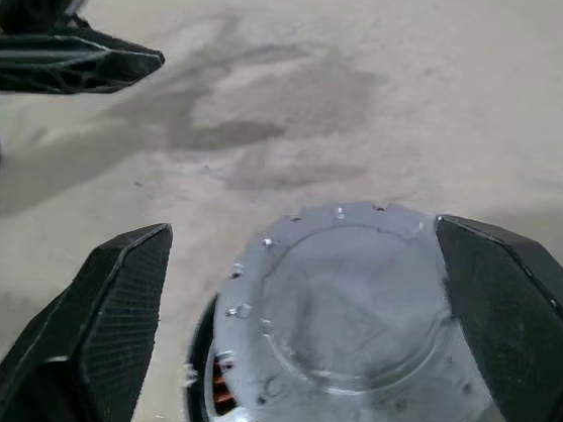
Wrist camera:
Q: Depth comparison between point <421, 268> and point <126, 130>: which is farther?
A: Point <126, 130>.
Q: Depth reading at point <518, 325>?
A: 70 mm.
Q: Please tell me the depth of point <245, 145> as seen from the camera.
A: 259 mm.
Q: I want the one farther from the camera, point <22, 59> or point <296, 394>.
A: Point <22, 59>.
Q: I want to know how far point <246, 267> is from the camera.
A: 132 mm.
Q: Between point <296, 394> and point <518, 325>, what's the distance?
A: 59 mm.
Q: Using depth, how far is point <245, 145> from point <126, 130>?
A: 104 mm.
